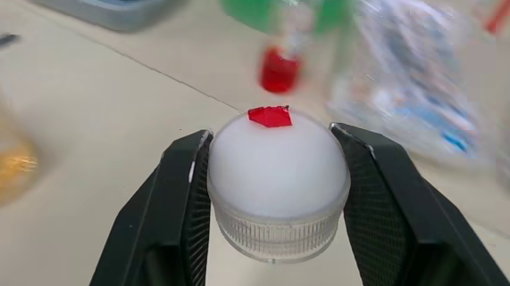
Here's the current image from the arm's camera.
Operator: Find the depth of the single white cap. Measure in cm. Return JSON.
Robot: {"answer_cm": 8}
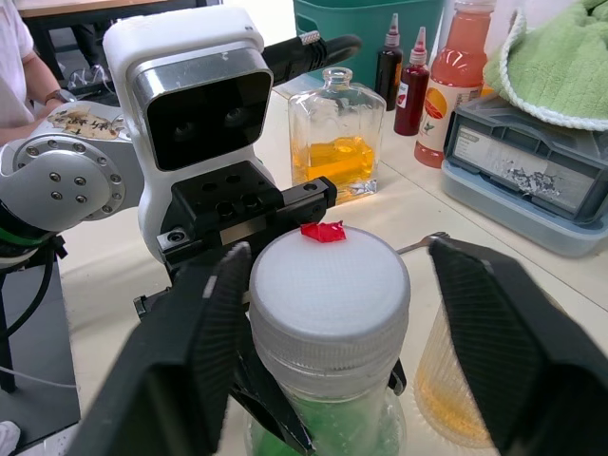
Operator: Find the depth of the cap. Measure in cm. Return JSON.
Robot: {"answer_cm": 9}
